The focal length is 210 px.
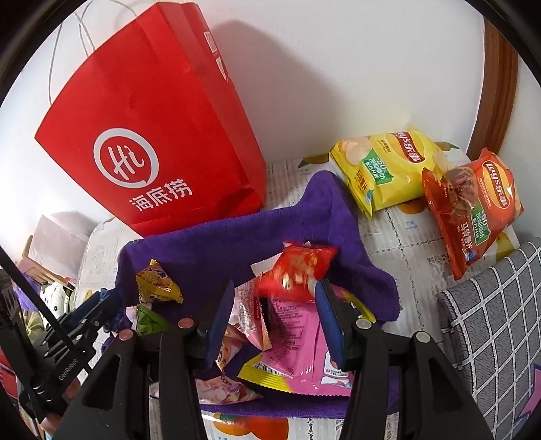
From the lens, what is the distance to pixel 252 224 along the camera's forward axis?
0.24 meters

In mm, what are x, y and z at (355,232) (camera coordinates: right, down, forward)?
(79, 2, 194)

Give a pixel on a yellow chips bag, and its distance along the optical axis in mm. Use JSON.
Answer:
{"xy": [385, 169], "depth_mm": 206}

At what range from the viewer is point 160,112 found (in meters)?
0.14

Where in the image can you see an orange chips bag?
(473,210)

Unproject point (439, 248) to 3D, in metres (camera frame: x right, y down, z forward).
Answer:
(0.196, 0.021, 0.190)

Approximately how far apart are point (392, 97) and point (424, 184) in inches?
6.02

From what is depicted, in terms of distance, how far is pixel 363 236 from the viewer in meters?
0.23

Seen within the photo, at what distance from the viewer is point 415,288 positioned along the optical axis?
178 mm

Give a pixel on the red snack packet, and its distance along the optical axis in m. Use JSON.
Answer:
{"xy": [298, 270], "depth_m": 0.163}

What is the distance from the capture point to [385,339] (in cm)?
6.0

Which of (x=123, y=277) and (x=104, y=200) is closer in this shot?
(x=104, y=200)

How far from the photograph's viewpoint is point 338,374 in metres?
0.12

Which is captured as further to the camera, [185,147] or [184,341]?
[185,147]

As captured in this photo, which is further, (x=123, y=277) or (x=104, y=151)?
(x=123, y=277)

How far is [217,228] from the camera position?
24.5cm

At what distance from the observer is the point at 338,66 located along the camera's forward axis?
0.665ft

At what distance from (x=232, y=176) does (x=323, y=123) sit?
173mm

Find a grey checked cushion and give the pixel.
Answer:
[497, 338]

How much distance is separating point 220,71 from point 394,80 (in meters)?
0.24

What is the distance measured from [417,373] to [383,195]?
0.20m
